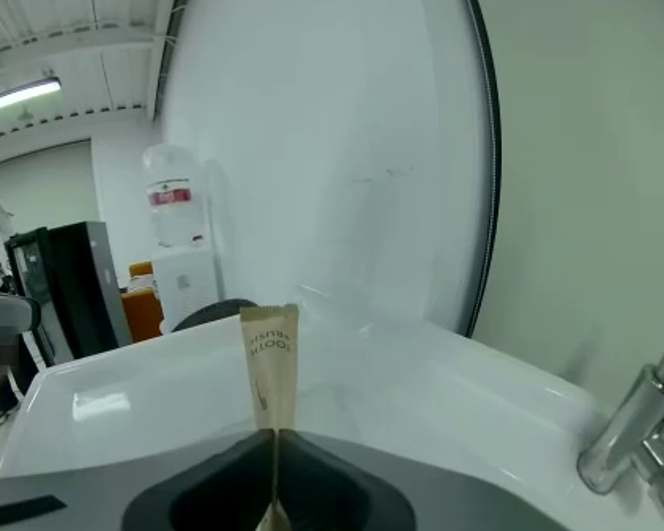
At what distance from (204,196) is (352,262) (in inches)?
37.56

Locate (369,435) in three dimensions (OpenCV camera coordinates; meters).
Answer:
(0.049, 0.185, 0.225)

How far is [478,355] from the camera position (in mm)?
270

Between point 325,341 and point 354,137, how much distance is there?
324mm

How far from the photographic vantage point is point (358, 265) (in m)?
0.402

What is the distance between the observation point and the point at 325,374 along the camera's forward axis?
0.299 m

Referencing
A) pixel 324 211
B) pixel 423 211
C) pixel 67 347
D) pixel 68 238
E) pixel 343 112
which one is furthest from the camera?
pixel 68 238

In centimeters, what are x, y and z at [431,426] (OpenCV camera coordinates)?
(11.3, 16.4, 21.5)

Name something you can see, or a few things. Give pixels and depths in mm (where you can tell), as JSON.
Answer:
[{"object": "packet", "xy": [270, 364]}, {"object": "counter", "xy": [128, 380], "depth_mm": 212}]

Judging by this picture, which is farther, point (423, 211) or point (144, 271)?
point (144, 271)

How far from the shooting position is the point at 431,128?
0.280 meters

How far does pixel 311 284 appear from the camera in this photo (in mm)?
513

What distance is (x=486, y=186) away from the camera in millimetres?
373

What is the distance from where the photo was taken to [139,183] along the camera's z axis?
2672mm

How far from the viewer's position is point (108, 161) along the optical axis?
7.762 feet

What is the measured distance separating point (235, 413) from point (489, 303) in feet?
1.399

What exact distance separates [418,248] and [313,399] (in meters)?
0.236

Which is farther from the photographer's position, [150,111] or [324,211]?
[150,111]
